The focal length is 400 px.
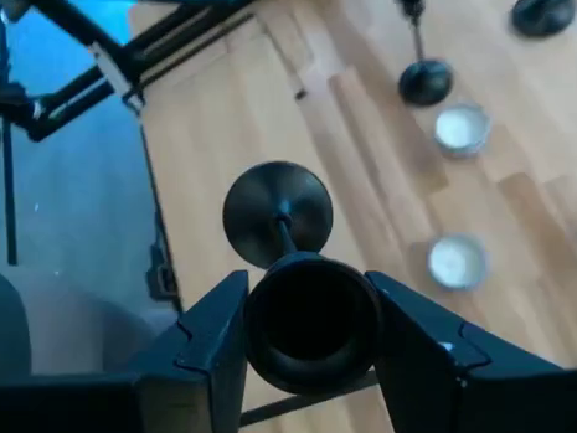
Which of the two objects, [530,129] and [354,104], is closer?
[530,129]

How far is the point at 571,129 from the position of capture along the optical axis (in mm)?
472

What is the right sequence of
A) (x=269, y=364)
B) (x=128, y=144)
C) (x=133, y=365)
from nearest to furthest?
(x=133, y=365) < (x=269, y=364) < (x=128, y=144)

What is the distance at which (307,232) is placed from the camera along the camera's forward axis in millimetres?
147

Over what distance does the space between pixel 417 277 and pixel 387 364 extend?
1.425 ft

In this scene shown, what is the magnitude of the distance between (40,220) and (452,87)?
2.016m

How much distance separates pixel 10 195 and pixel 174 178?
204.0 cm

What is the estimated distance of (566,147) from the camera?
46.9cm

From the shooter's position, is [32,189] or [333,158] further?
[32,189]

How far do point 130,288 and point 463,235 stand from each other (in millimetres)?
1467

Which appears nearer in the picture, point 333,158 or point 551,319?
point 551,319

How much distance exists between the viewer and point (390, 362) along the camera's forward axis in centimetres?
8.5

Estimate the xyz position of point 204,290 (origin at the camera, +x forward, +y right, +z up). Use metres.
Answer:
(0.433, -0.092, -0.081)

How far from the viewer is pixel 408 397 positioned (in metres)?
0.078

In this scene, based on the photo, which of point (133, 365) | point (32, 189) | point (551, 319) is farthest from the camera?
point (32, 189)

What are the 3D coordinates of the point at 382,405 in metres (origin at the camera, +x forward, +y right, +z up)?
(0.478, 0.111, -0.224)

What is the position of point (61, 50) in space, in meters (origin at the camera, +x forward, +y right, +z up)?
(2.258, -1.318, 0.965)

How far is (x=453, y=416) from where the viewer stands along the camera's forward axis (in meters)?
0.063

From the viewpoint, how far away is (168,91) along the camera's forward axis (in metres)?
0.525

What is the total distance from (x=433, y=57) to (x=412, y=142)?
12.6 cm

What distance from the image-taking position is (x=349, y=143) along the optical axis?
57.5cm

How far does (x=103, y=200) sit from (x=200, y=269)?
1555mm

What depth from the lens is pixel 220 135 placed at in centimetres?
47.5
